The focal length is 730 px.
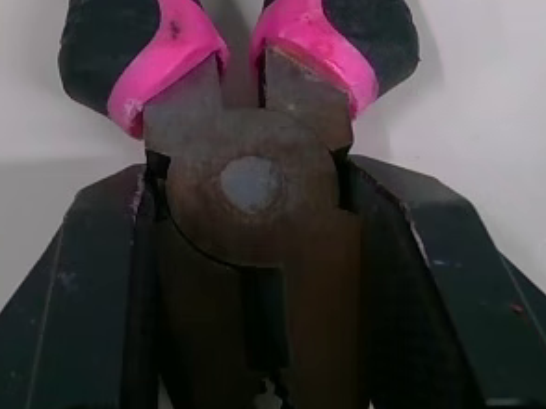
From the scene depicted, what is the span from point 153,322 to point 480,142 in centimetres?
5.8

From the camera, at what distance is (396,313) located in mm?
78

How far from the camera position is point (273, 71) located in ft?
0.32

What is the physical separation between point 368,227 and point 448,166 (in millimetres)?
26

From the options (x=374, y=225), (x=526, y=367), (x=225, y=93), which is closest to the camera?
(x=526, y=367)

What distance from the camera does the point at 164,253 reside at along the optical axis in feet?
0.27

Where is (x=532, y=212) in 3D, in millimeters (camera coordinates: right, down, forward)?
(35, 1, 106)

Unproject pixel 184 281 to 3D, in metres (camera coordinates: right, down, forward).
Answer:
(-0.010, 0.008, 0.081)

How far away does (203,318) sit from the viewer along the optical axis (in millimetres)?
80

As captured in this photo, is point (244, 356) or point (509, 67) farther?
point (509, 67)

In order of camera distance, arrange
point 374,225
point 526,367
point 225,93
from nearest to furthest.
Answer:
point 526,367 < point 374,225 < point 225,93

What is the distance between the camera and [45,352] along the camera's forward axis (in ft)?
0.20

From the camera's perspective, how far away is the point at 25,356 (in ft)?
0.20

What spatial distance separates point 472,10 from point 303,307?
6.3 cm

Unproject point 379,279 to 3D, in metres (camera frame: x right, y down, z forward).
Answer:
(0.011, 0.008, 0.083)

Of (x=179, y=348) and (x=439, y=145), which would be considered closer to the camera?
(x=179, y=348)

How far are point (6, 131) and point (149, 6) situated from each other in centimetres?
2.8

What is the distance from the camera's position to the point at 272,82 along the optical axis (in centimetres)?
9.5

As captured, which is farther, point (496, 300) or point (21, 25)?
point (21, 25)

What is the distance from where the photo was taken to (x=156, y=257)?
82 mm

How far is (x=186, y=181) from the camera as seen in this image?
0.280ft
